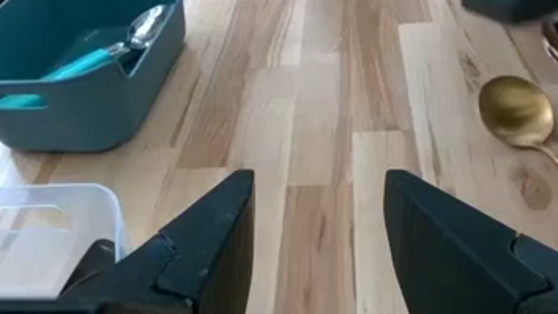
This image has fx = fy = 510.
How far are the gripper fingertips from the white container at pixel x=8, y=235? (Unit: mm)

About 307 millimeters.

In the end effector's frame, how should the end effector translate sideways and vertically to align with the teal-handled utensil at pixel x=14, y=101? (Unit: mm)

Left: 196 millimeters, down: 64 millimeters.

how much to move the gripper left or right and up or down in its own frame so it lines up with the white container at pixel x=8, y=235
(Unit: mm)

Left: 192 millimeters, down: 143 millimeters.

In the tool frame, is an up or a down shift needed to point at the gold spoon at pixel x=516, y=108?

Down.

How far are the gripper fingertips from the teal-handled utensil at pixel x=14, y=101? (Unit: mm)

About 316 millimeters.

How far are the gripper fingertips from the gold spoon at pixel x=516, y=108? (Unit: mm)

About 285 millimeters.

